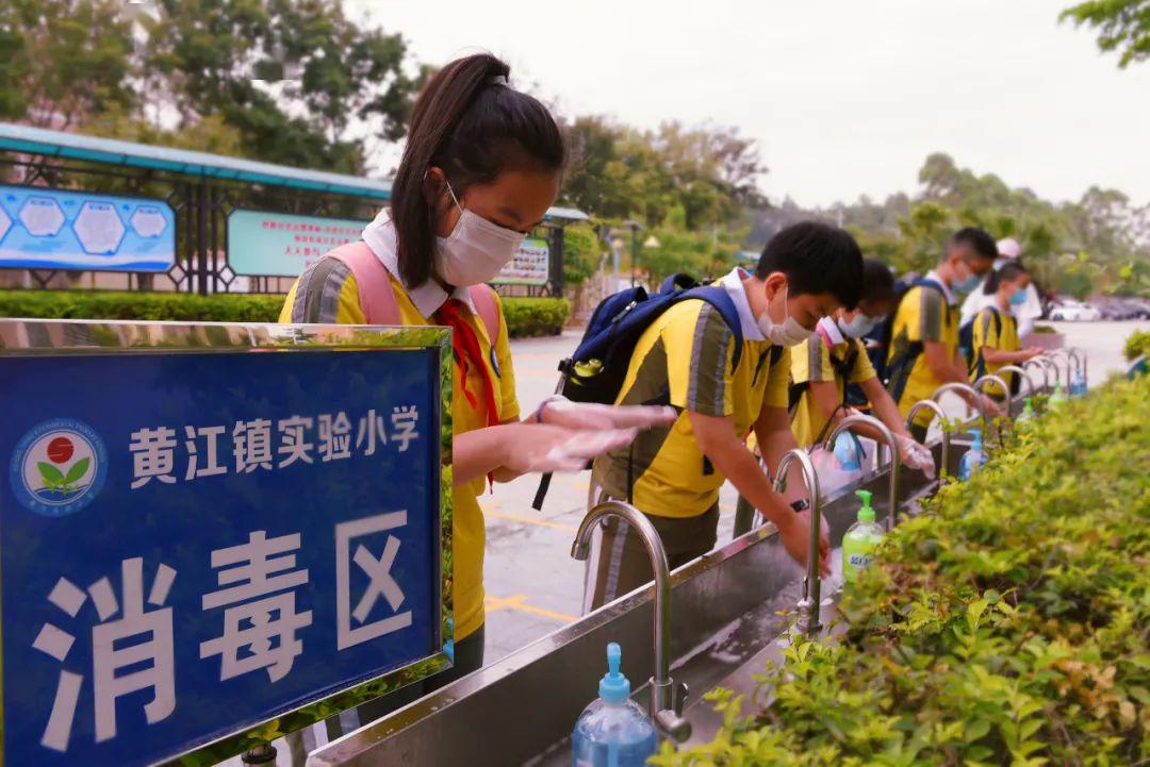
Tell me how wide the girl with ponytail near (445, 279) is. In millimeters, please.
439 millimeters
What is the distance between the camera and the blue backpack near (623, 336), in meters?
1.943 meters
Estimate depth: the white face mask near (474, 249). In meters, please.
1.437 meters
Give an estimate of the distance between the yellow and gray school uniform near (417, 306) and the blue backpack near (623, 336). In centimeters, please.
57.9 centimeters
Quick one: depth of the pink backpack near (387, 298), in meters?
1.366 meters
